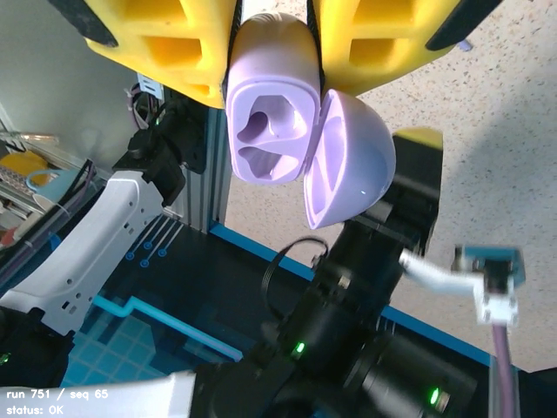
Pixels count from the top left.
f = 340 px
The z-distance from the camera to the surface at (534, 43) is 0.295 m.
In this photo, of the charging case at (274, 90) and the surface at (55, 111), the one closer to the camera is the charging case at (274, 90).
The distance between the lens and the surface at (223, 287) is 0.731 m.
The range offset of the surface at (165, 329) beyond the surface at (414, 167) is 0.431 m.
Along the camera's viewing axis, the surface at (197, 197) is 0.692 m out.
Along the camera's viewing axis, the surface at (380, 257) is 0.235 m out.
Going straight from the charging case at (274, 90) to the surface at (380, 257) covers 0.192 m.
